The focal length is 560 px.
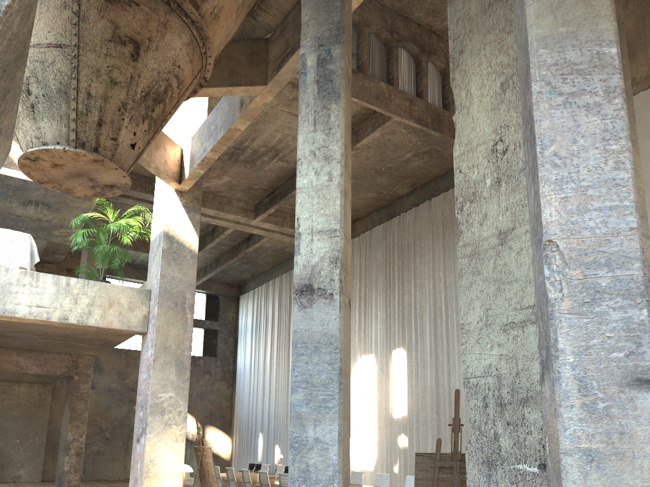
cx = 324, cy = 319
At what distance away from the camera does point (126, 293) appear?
29.2 feet

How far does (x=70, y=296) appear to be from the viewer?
27.7 ft

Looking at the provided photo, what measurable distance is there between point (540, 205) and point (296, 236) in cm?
189

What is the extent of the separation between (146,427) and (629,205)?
25.1 feet

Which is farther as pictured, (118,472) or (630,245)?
(118,472)

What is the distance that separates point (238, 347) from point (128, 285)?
29.2 metres

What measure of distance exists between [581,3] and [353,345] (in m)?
16.7

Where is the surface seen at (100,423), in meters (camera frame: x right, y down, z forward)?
(-9.50, 4.45, 23.62)

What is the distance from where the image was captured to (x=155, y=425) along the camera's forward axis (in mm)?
8389

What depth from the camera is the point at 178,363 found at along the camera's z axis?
28.7 ft

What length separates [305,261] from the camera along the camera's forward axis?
3602 mm

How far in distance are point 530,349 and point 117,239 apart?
20.7 m

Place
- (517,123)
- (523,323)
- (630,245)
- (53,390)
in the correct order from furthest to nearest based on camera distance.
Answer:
(53,390)
(517,123)
(523,323)
(630,245)

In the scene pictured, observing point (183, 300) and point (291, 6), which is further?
point (183, 300)

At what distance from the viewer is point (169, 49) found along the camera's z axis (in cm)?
436

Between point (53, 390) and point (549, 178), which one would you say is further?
point (53, 390)

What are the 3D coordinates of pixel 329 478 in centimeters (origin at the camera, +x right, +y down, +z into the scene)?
(2, 94, 327)

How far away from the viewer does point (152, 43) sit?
13.9 ft

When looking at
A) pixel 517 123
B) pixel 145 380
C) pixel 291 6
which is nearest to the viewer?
pixel 517 123

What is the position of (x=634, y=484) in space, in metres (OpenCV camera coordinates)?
(0.98, 0.53, 1.78)

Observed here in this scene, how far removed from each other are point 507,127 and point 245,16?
333cm

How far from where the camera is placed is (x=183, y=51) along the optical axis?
449 cm

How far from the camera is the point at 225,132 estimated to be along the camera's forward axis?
7.56 meters
